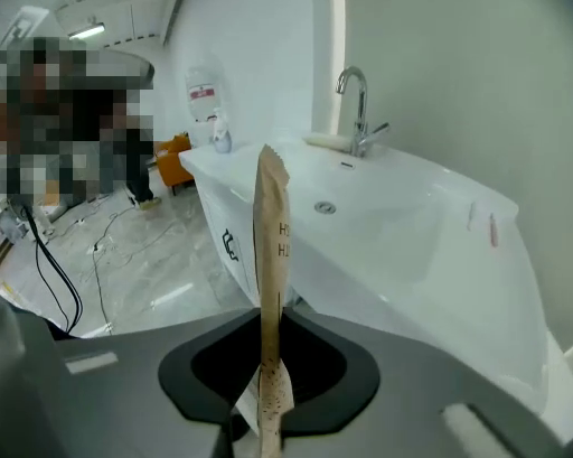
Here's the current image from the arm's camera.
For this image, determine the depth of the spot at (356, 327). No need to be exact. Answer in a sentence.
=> I'd estimate 8 cm.
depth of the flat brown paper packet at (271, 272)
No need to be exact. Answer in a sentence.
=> It's 10 cm away.
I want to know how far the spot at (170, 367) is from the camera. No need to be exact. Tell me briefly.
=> Maybe 4 cm.
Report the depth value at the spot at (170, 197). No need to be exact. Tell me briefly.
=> Depth: 187 cm.
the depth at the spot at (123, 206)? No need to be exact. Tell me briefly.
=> Somewhere near 167 cm.
